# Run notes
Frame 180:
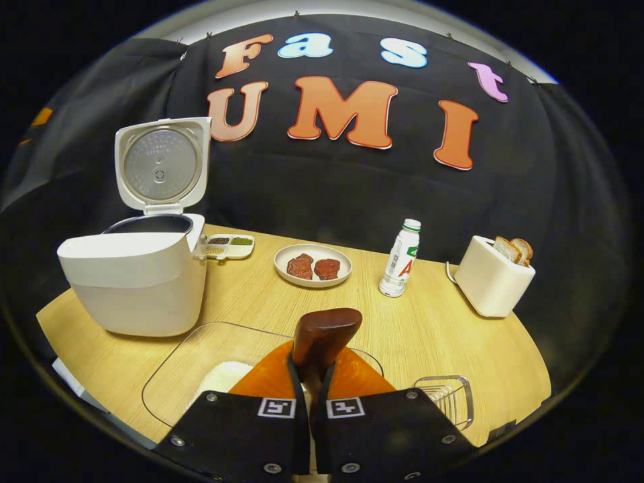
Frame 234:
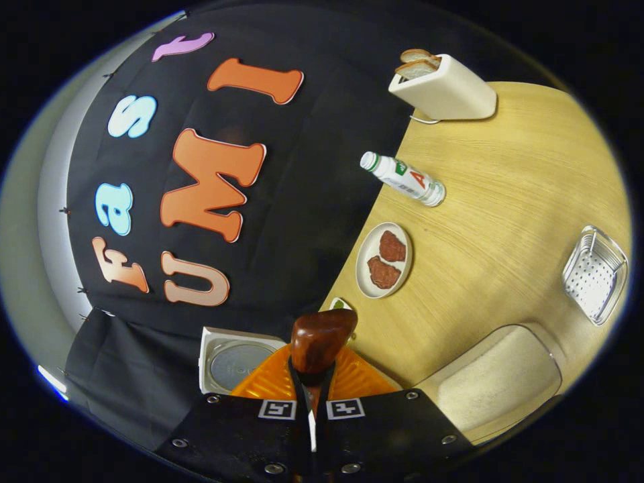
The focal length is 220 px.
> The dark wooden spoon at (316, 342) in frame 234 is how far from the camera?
8.3 cm
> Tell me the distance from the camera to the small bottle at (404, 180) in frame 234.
34.9 cm
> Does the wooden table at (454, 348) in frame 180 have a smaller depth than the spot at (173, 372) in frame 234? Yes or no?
yes
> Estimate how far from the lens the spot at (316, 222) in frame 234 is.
74.4 cm
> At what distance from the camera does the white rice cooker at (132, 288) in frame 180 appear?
17.3 cm
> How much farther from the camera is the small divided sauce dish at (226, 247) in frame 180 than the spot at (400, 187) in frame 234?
22.1 cm
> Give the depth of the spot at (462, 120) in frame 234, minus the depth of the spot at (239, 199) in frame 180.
-49.7 cm
